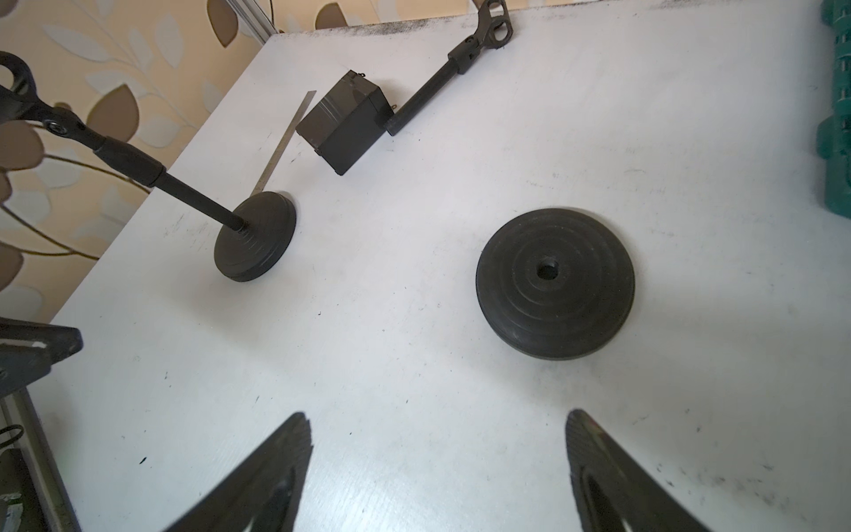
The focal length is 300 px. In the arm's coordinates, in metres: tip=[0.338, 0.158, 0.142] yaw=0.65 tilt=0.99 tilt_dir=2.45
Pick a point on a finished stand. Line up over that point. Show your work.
Finished stand: pixel (138, 162)
Where the gripper would land: (497, 431)
Error right in the picture ≈ -0.283 m
Error up in the picture ≈ 0.199 m
Picture right, in the arm's axes = (cos(yaw), sin(yaw)) = (cos(0.65), sin(0.65)) = (0.796, 0.605)
Picture up, in the arm's axes = (-sin(yaw), cos(yaw)) = (-0.605, 0.796)
Move = error right × picture right + error up × picture up = -0.283 × (0.796, 0.605) + 0.199 × (-0.605, 0.796) = (-0.346, -0.013) m
New position = tip + move = (0.338, 0.158) + (-0.346, -0.013) = (-0.008, 0.145) m
Distance to move = √((-0.346)² + (-0.013)²) = 0.346 m
Lined up already (within 0.02 m)? 0.346 ≥ 0.02, so no
